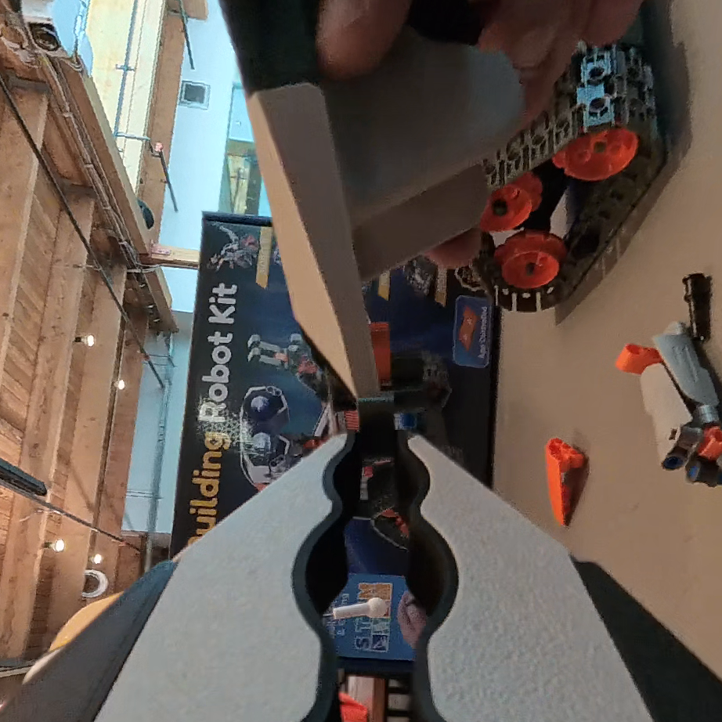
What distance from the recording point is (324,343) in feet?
0.491

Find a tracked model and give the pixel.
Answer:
(574, 185)

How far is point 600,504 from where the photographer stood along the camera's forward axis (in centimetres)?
28.5

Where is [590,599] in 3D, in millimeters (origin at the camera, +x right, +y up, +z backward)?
(32, -33, -82)

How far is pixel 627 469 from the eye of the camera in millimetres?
265

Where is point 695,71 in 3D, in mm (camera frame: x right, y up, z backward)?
(131, 107, -276)

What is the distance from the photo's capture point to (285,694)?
0.220ft

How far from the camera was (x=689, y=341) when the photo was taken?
233 mm

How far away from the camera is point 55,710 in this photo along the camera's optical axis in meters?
0.066

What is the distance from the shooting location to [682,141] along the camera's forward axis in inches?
10.84

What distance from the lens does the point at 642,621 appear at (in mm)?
77
